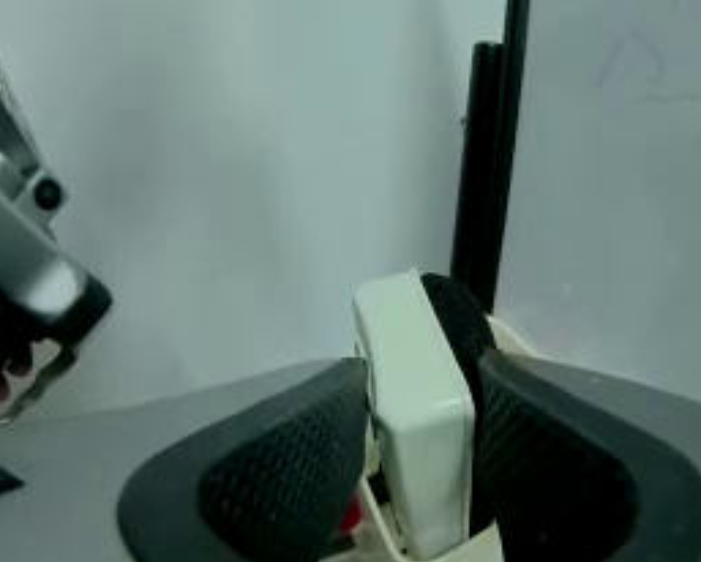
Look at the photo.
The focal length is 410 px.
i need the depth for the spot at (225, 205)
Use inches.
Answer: 25.5
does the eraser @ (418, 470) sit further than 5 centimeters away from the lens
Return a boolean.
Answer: true
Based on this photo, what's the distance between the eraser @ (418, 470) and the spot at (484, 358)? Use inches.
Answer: 1.4
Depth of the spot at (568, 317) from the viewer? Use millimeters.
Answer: 179
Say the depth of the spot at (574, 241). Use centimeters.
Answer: 16.9
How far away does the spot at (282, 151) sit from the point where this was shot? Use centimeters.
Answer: 63.7
